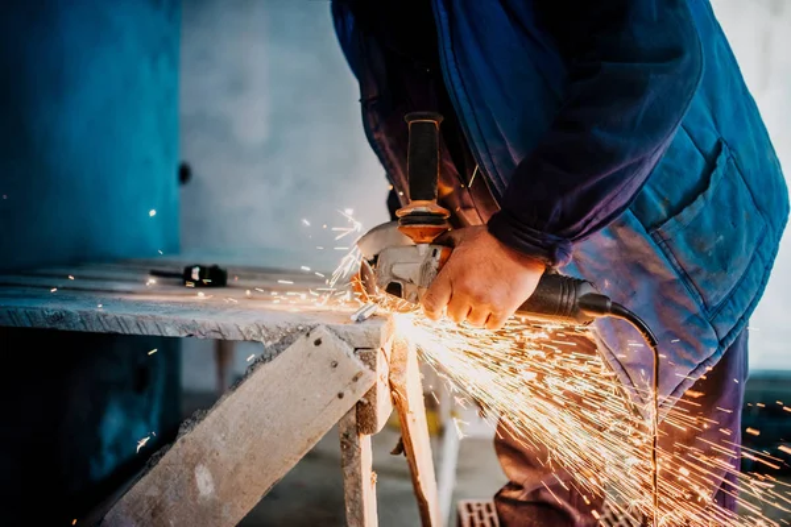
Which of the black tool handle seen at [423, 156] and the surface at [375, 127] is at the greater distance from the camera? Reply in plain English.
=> As for the black tool handle seen at [423, 156] and the surface at [375, 127], the farther away is the surface at [375, 127].
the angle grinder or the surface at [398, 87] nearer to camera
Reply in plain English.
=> Between the angle grinder and the surface at [398, 87], the one that comes first in depth is the angle grinder.
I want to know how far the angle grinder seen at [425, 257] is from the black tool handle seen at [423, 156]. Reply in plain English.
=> Taking depth into account, the angle grinder seen at [425, 257] and the black tool handle seen at [423, 156] are 117 mm apart.
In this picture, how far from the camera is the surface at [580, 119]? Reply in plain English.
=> The camera sees the surface at [580, 119] at a depth of 760 mm.
